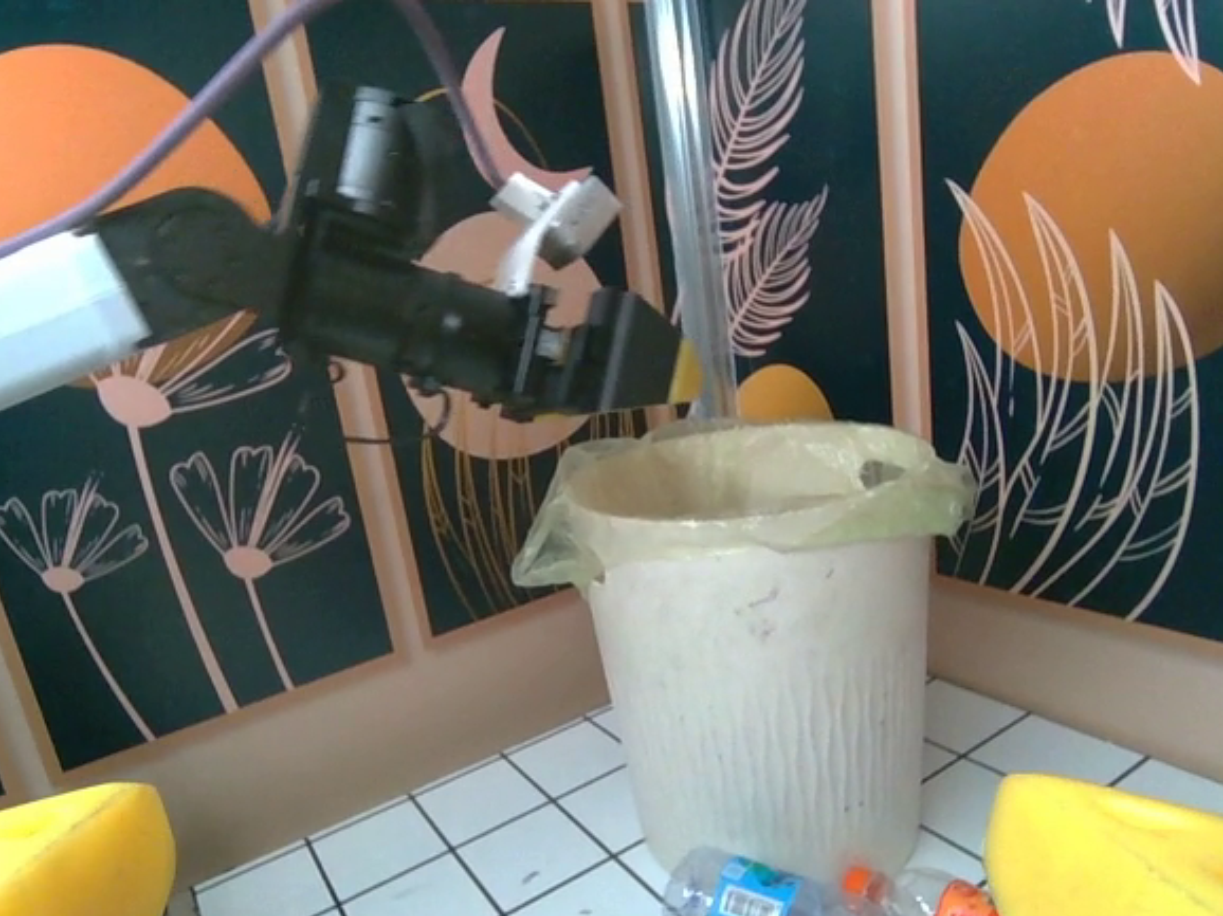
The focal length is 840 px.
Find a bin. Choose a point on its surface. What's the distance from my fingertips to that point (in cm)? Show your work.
Where the fingertips would meet: pixel (576, 825), depth ≈ 9.3 cm
Bin: pixel (750, 561), depth ≈ 48.8 cm
Forward = object depth - fingertip depth = 48.8 - 9.3 = 39.5 cm
Right of the fingertips ≈ 11.0 cm
Down from the fingertips ≈ -0.8 cm
Straight-line distance = √(forward² + right² + down²) = √(39.5² + 11.0² + (-0.8)²) = 41.0 cm
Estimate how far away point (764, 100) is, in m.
0.838
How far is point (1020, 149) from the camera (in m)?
0.643
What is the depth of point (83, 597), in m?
0.702
